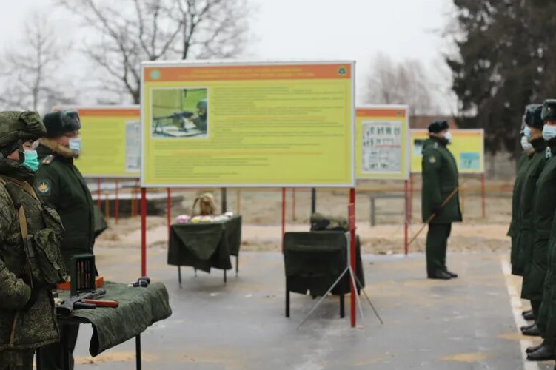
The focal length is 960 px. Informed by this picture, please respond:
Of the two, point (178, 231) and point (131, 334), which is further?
point (178, 231)

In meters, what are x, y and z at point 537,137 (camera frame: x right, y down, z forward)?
(2.45, -0.45, 9.10)

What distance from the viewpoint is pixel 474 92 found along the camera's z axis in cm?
4294

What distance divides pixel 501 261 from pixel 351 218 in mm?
6431

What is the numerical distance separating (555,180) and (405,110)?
952cm

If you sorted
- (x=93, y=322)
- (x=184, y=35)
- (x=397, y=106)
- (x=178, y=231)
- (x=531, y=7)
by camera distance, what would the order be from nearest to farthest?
(x=93, y=322) → (x=178, y=231) → (x=397, y=106) → (x=531, y=7) → (x=184, y=35)

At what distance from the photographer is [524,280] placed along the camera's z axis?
798 cm

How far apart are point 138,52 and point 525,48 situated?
59.7 ft

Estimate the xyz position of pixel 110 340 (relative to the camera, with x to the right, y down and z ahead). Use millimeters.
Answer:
(-929, 865, 5277)

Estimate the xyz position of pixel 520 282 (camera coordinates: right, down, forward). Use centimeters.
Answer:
(329, 132, 1300)

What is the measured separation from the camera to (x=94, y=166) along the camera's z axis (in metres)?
17.6

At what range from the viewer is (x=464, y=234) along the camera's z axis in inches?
810

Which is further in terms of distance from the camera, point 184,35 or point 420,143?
point 184,35

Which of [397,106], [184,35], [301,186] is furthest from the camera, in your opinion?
[184,35]

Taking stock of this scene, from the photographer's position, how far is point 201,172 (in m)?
9.92

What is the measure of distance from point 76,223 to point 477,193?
33.8 metres

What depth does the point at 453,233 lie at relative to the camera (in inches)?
834

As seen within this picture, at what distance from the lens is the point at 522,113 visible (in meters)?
40.1

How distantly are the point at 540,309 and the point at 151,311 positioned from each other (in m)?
2.60

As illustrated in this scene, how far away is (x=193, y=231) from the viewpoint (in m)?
12.3

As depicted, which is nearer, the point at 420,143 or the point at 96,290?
the point at 96,290

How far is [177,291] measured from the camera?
12.1 m

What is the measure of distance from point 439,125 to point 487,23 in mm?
31631
